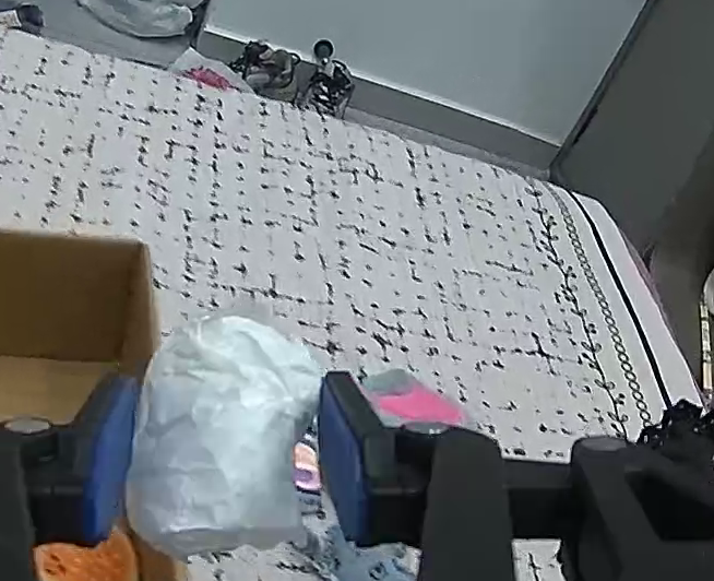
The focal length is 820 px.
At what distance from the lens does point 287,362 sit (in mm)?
145

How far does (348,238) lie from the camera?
0.669 metres

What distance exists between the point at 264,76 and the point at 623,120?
32.10 inches

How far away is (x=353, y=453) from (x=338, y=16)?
1.701m

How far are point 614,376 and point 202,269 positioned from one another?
362mm

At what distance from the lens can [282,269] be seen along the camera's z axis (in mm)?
611

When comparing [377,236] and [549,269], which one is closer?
[377,236]

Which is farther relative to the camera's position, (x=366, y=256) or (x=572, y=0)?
(x=572, y=0)

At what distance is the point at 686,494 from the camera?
0.095 meters

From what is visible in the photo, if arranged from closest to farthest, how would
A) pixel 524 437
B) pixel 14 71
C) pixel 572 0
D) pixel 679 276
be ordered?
pixel 524 437 → pixel 14 71 → pixel 679 276 → pixel 572 0

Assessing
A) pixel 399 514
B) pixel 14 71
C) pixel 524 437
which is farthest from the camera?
pixel 14 71

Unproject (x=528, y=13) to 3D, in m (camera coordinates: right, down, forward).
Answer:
(0.400, -0.606, 1.726)

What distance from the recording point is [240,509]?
131 millimetres

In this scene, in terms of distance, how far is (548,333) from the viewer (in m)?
0.688

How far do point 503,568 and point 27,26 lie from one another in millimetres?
1701

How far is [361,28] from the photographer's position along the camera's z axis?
1725 mm

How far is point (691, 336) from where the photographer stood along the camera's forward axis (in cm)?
84.8

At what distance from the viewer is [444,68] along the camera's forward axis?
1.808 m

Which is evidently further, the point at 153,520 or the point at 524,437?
the point at 524,437

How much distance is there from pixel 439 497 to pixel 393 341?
522 mm

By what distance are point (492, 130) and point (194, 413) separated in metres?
1.842

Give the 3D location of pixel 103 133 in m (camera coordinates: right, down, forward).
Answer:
(-0.209, -0.129, 0.642)

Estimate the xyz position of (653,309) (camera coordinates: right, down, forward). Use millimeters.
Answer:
(293, 24, 764)
